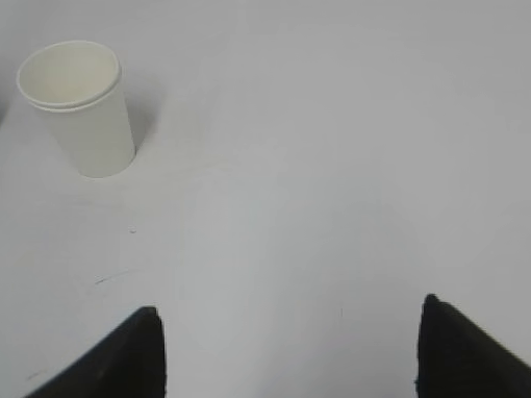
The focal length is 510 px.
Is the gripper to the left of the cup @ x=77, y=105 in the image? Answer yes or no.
no
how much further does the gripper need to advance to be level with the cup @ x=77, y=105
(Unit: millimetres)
258 millimetres
